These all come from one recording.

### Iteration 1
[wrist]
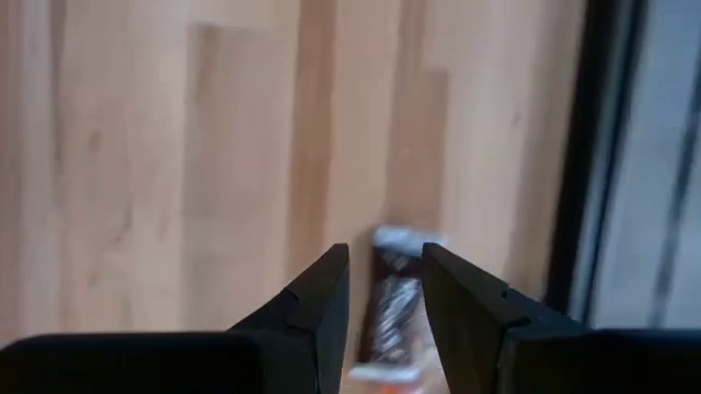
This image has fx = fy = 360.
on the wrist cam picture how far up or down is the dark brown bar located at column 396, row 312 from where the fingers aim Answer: 5.5 centimeters down

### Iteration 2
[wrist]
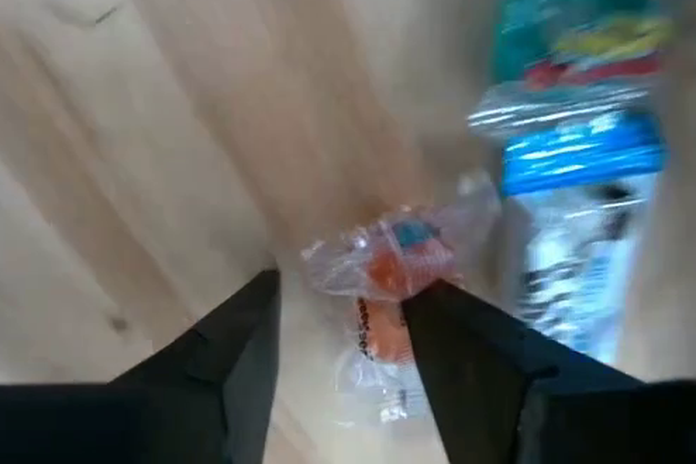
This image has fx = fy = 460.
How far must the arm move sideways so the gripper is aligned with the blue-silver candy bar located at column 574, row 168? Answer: 3.3 centimeters to the right
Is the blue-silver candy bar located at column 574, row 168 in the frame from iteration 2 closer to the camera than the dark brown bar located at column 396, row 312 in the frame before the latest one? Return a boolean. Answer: True
